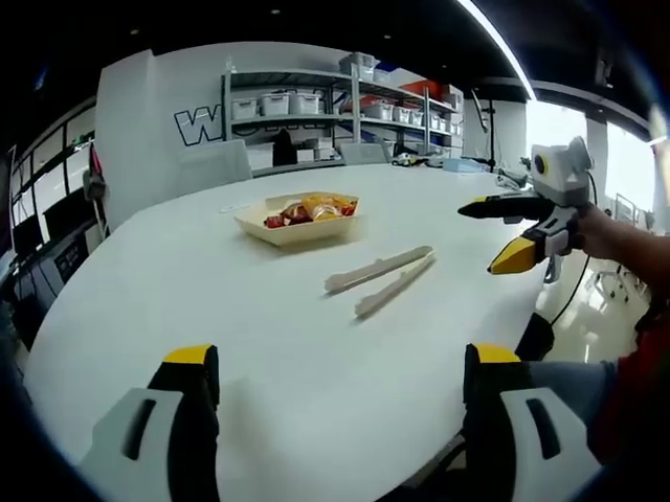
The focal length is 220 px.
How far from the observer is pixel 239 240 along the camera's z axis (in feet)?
1.092

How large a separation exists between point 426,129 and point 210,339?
4.082 metres

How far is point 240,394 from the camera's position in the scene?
10.9cm

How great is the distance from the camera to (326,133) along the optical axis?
2.838 meters

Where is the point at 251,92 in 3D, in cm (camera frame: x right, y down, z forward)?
(-108.3, -196.1, 206.0)

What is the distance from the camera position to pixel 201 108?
1.829 m

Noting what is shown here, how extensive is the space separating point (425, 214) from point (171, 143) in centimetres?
275.9

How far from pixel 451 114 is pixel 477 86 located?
127.3 cm

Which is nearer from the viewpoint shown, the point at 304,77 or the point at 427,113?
the point at 304,77

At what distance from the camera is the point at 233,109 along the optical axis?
1.673 meters

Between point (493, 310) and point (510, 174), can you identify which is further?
point (510, 174)

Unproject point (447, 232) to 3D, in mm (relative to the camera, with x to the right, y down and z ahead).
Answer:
(177, -30, 331)

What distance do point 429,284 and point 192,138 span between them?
2833 mm

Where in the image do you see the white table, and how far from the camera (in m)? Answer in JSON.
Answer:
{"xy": [314, 345], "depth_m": 0.151}

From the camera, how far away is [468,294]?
0.624ft

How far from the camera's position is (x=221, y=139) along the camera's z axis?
214.7 cm

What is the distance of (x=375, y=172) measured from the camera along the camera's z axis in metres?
1.034

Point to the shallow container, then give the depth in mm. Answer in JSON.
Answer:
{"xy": [297, 218], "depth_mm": 315}

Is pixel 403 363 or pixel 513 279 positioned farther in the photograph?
pixel 513 279
